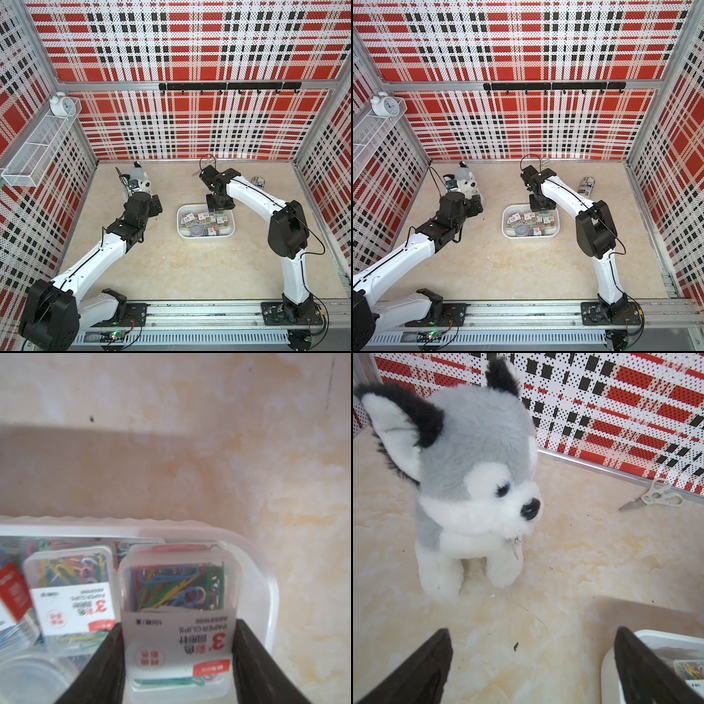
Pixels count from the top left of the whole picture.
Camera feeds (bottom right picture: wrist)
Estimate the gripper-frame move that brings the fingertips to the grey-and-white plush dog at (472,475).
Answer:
left 38 millimeters, up 58 millimeters, forward 66 millimeters
